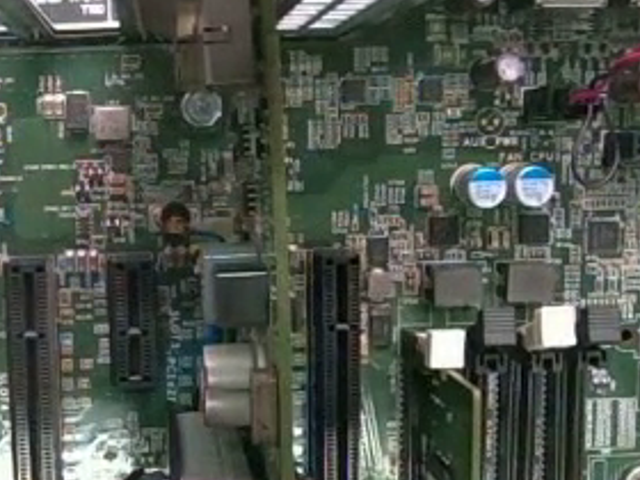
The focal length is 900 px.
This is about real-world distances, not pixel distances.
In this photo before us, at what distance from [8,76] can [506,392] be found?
120 millimetres

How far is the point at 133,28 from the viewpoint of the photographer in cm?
16.4

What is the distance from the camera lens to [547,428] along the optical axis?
0.650 ft

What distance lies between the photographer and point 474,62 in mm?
189

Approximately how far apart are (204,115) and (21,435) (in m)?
0.076

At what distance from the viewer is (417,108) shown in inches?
7.43

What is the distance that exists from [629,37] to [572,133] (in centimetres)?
2.2

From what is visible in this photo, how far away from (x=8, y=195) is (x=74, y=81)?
0.088ft

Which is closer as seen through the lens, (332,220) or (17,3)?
(17,3)

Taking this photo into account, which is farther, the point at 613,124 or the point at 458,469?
the point at 613,124

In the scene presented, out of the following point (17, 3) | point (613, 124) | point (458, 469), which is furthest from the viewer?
point (613, 124)

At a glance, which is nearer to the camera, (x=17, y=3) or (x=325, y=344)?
(x=17, y=3)

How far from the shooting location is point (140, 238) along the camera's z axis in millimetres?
181

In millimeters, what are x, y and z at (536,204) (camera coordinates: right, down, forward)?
(42, -7, 187)

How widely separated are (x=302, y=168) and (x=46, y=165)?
5.2 cm

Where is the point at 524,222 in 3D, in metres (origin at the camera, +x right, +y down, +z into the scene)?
(0.041, -0.004, 0.194)

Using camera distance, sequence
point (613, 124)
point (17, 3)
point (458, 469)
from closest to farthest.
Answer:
point (17, 3) → point (458, 469) → point (613, 124)

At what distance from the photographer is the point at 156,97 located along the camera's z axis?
7.04 inches

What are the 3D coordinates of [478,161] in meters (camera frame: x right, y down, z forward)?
(0.032, -0.016, 0.192)

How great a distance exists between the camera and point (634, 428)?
204 mm

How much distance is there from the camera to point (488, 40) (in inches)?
7.47

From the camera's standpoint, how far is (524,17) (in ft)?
0.624

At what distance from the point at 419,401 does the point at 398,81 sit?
0.065m
